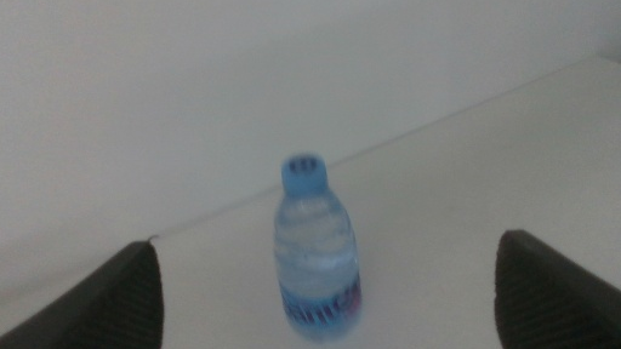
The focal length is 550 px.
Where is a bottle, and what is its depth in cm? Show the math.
Pixel: (315, 251)
Edge pixels: (273, 251), (355, 239)
Apparent span = √((355 - 273)² + (251 - 239)²) = 83 px
Actual span ≈ 6.2 cm
Depth = focal length · actual span / apparent span = 550 · 6.2 / 83 = 41.1 cm
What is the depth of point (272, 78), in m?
0.545
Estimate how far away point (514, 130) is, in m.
0.644
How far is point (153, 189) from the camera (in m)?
0.545
